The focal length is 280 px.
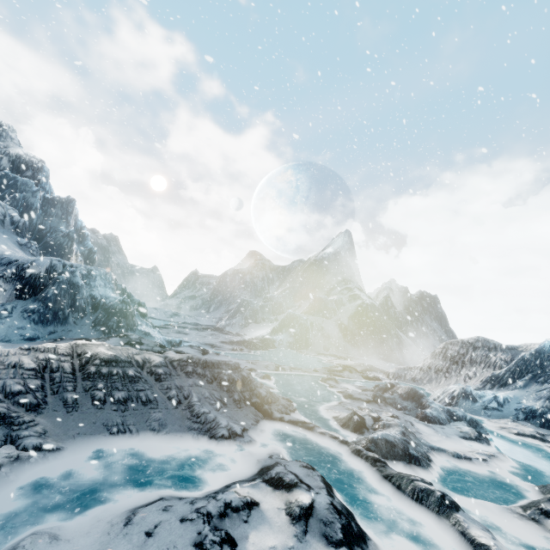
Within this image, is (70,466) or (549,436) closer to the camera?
(70,466)

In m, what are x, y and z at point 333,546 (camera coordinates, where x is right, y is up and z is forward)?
(0.84, -3.87, 3.91)

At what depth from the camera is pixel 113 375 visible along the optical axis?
789 centimetres

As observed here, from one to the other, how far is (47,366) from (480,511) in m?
10.9

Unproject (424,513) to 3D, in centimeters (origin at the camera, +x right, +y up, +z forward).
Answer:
(296, -471, 543)

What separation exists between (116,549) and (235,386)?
6.32 m

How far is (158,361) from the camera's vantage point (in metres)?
9.55

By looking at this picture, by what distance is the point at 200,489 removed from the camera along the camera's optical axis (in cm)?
530

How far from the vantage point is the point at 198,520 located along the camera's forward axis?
3.82 metres

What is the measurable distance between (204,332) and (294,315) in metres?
15.7

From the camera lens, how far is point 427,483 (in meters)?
6.26

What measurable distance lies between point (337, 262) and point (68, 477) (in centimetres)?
7105

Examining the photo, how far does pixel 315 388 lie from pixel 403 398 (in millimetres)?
5163

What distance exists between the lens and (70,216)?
3434 cm

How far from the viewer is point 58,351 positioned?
7.97 meters

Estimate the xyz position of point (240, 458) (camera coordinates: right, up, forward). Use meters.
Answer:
(-0.81, -4.29, 6.43)

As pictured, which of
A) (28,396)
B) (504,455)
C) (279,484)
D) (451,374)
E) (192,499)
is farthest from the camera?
(451,374)

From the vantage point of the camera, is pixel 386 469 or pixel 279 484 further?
pixel 386 469

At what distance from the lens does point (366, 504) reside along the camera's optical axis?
5812mm

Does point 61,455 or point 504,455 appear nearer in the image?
point 61,455

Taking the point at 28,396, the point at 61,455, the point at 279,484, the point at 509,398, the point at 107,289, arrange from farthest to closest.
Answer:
the point at 107,289 > the point at 509,398 > the point at 28,396 > the point at 61,455 > the point at 279,484

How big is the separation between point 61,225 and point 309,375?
33422 millimetres

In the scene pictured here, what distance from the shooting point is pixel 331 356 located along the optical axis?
122 feet
